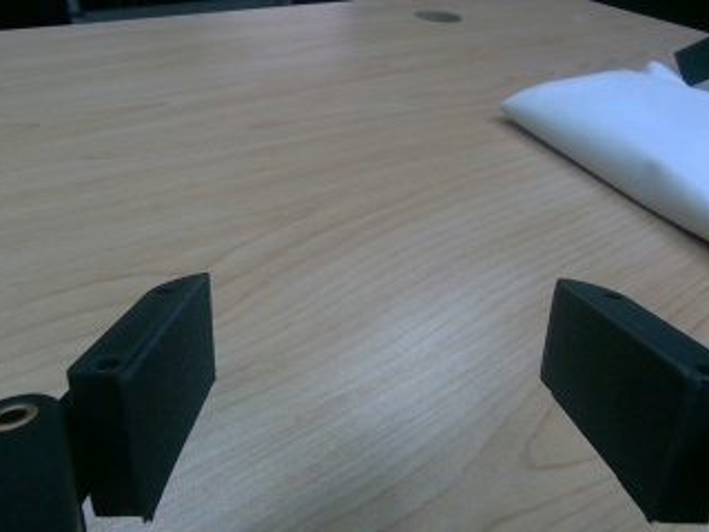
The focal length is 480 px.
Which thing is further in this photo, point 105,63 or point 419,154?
point 105,63

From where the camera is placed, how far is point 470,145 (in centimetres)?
28.1

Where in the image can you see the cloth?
(685, 156)

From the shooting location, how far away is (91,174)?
22.7 centimetres

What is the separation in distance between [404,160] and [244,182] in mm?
86

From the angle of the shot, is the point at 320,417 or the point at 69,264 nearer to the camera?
the point at 320,417

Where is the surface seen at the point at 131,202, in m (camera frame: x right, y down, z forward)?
(-0.100, -0.028, 0.211)

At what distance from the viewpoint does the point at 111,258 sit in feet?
0.60

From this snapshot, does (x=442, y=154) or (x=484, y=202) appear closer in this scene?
(x=484, y=202)

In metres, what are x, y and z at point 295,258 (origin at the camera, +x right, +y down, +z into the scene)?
(-0.024, -0.003, 0.192)

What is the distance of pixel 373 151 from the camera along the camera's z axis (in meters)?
0.27

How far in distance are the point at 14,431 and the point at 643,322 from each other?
0.304 feet

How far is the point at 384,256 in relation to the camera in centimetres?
19.8

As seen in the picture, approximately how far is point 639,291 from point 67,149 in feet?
0.90

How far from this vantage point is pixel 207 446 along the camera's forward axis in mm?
129

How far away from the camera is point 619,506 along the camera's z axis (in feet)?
0.42

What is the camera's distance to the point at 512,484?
130 millimetres

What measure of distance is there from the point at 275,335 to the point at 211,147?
13.8 cm
